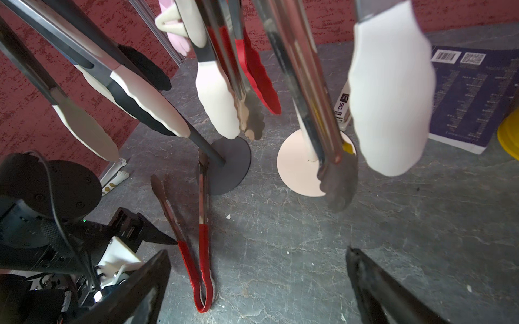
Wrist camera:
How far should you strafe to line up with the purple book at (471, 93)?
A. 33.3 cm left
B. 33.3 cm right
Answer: B
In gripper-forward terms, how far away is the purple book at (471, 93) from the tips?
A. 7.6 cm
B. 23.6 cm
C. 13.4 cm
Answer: B
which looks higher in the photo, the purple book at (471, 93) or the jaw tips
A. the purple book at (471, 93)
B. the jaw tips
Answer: A
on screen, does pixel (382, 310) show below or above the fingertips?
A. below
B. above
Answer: A
